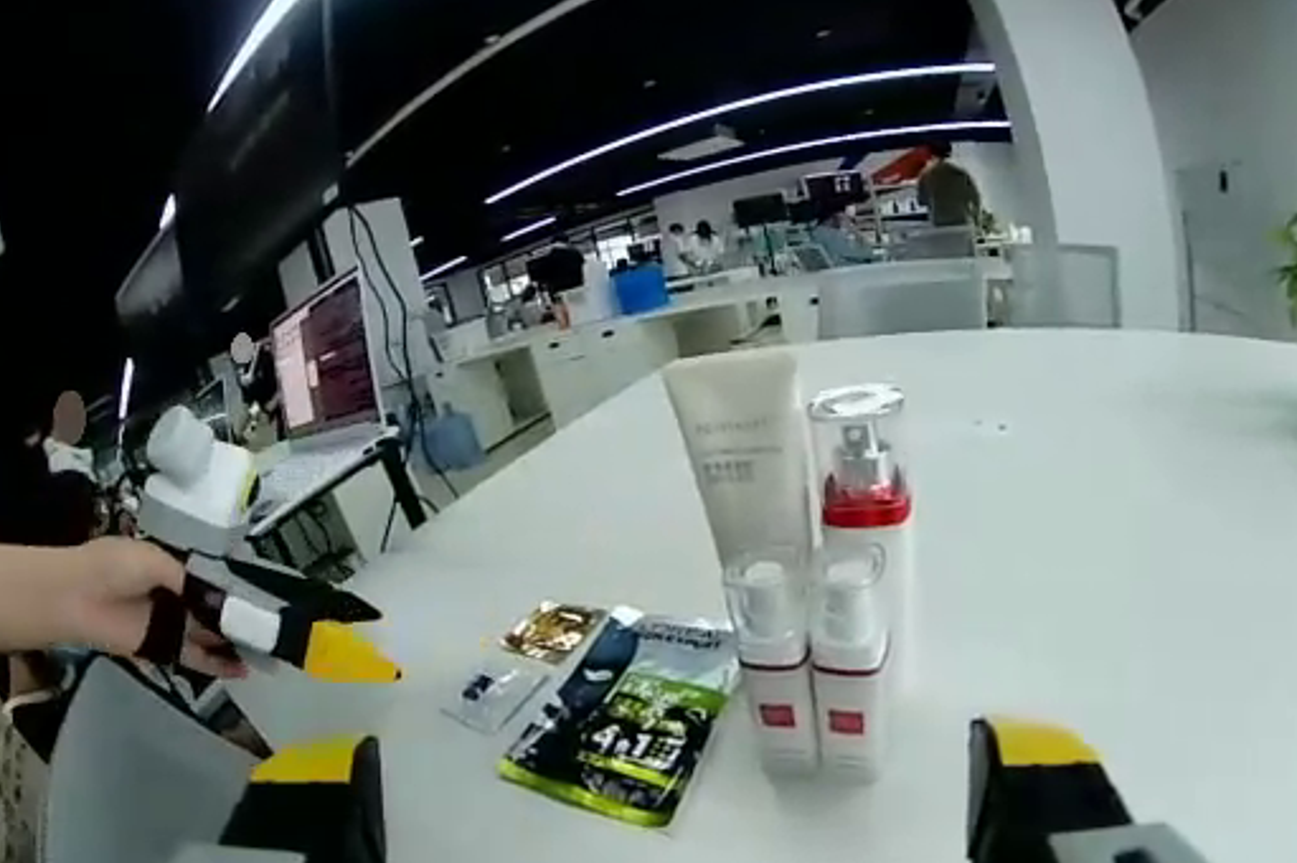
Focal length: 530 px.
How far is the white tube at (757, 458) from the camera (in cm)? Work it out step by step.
Actual size ≈ 5.0 cm
Edges: (693, 468), (806, 451)
Size in pixels = √((806 − 693)² + (468 − 451)²) = 114 px
Depth = focal length × actual size / size in pixels = 530 × 5.0 / 114 = 23.2 cm
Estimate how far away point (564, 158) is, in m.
4.298
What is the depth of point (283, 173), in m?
0.425
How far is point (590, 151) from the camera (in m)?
4.221
